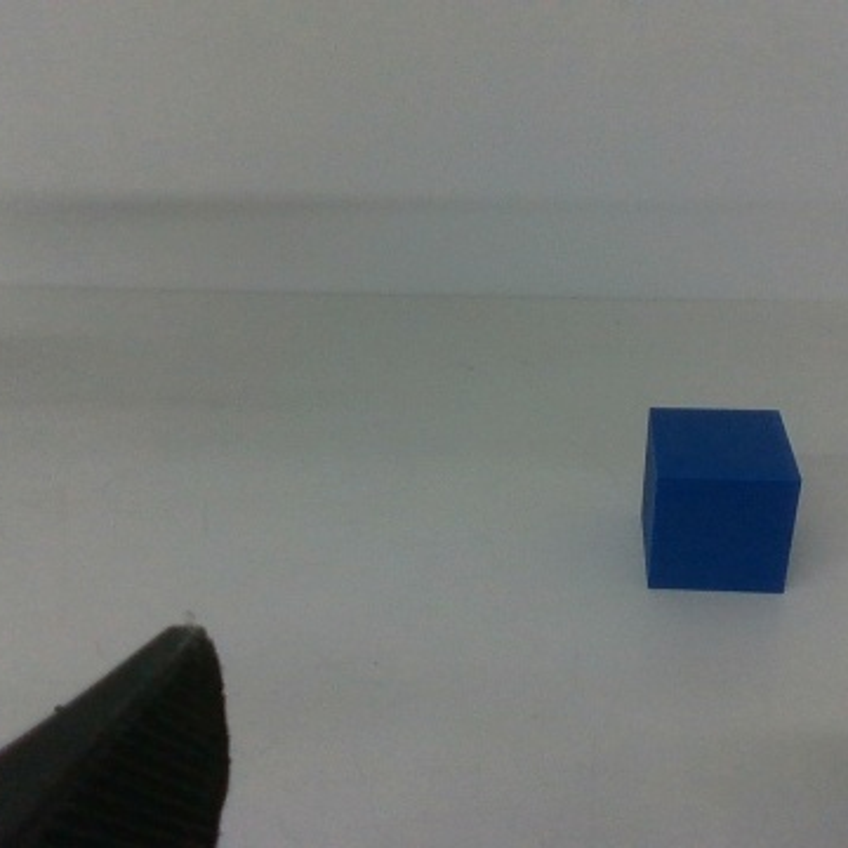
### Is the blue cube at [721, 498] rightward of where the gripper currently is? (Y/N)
Y.

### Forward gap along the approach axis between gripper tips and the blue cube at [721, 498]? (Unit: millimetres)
About 235 millimetres.

